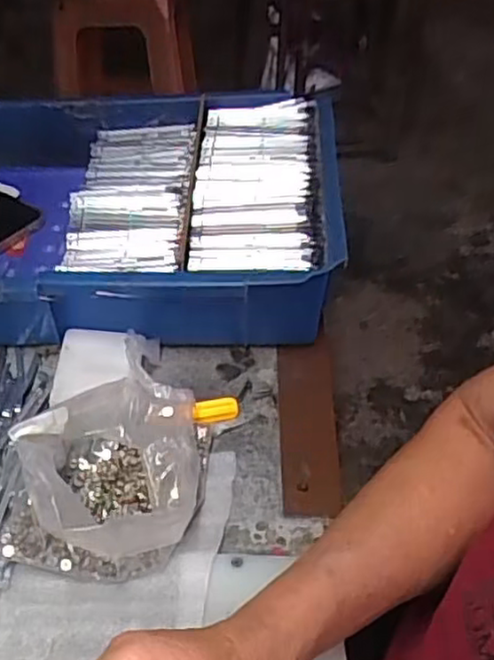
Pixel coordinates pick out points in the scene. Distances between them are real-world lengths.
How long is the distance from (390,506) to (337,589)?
55 millimetres

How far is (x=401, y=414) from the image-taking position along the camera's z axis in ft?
4.232

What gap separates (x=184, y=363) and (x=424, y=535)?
0.818 feet

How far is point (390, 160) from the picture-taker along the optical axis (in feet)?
5.933

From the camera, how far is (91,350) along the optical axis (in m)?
0.507

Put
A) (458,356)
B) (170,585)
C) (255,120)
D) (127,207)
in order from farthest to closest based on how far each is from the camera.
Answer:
(458,356), (255,120), (127,207), (170,585)

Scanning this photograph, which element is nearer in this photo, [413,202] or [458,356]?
[458,356]

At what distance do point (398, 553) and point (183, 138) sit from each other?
45.8 cm

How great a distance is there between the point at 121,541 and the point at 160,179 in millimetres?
359

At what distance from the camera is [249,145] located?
2.048 feet

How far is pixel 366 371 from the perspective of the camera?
1.328 m

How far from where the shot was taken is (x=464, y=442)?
14.33 inches

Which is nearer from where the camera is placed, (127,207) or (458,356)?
(127,207)

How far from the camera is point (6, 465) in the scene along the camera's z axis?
1.439ft

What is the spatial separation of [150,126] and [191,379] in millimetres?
280

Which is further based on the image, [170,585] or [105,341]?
[105,341]

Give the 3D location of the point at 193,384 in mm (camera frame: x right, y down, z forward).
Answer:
(-41, 43, 519)

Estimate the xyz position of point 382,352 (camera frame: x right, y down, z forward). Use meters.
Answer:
(0.254, 0.051, 1.357)

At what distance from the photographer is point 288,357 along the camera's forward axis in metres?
0.523

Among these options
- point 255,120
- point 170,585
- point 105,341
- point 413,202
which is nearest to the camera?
point 170,585

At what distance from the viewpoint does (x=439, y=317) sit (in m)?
1.487

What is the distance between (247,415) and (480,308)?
1.123 m

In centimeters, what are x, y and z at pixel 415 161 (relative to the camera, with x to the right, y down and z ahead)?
(40.1, -39.6, 182.3)
